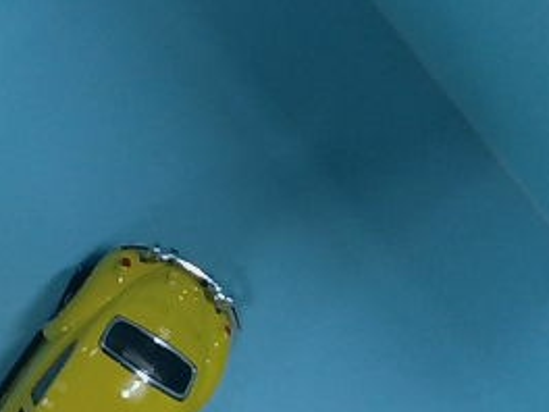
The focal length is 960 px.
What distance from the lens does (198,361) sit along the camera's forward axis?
25.7 cm

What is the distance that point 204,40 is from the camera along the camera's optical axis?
10.44 inches

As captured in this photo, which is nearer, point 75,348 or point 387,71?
point 75,348

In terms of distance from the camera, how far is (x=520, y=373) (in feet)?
0.952

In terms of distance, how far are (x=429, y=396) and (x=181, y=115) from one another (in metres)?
0.109

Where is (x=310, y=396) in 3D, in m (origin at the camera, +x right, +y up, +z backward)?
(0.010, -0.055, -0.281)

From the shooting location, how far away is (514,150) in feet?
0.893

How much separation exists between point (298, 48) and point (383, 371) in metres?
0.095

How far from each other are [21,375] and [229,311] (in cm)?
6.0

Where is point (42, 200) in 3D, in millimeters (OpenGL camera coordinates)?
(-65, 2, -263)

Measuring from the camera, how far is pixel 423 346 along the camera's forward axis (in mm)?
284

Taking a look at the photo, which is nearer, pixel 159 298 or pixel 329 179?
pixel 159 298

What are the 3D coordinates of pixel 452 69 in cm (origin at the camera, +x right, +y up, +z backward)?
(4.6, 3.6, -26.6)

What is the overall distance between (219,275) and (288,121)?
47mm

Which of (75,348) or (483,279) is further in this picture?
(483,279)

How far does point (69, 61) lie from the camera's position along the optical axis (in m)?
0.260

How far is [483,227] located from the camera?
0.929 feet

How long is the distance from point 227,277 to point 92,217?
1.65 inches

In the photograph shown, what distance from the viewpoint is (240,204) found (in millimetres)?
271

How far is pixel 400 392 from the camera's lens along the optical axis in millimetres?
285

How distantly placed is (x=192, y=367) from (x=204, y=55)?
85mm
